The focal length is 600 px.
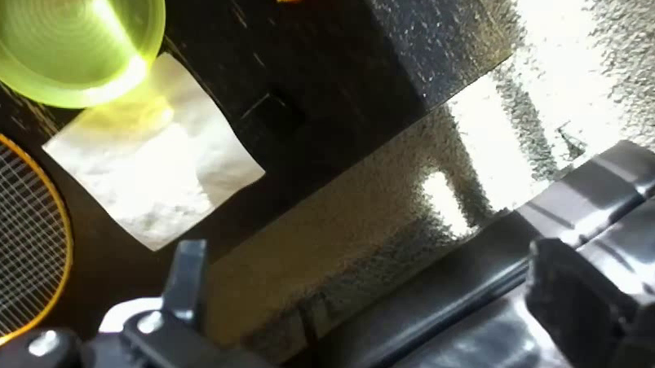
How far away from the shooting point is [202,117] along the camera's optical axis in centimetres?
59.8

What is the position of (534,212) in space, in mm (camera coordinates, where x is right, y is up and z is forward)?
(318, -44, 974)

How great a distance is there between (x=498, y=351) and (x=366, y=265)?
382 millimetres

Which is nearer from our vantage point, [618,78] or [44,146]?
[44,146]

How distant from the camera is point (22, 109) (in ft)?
1.872

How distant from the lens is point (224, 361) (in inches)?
3.68

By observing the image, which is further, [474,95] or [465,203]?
[465,203]

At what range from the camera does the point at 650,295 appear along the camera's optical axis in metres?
0.745

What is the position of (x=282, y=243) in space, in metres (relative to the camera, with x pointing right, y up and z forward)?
(-0.085, -0.111, 1.119)

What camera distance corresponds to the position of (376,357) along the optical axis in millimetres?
906

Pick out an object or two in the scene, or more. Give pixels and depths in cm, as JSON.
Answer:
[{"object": "white paper", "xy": [156, 170], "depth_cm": 61.1}]

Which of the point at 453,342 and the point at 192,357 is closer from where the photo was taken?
the point at 192,357

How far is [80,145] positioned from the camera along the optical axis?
591 millimetres

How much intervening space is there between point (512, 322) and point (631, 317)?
0.733m

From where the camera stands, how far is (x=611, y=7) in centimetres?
104.3

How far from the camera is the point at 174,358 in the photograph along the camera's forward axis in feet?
0.328

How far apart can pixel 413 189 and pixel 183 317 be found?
1.013 m

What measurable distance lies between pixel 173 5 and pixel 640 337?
529 millimetres
